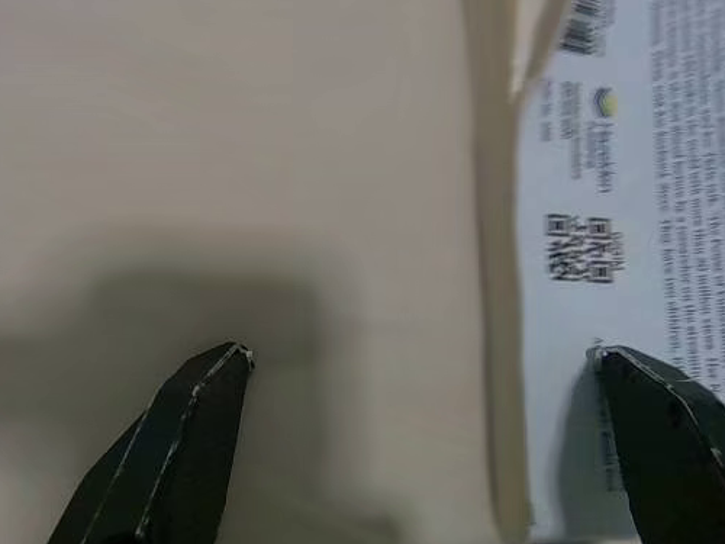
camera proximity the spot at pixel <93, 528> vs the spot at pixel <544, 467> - the spot at pixel <93, 528>
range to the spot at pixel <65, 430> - 0.096 metres
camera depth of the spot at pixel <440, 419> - 0.108 metres
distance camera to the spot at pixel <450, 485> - 0.106 metres
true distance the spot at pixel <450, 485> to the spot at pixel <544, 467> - 0.018 metres
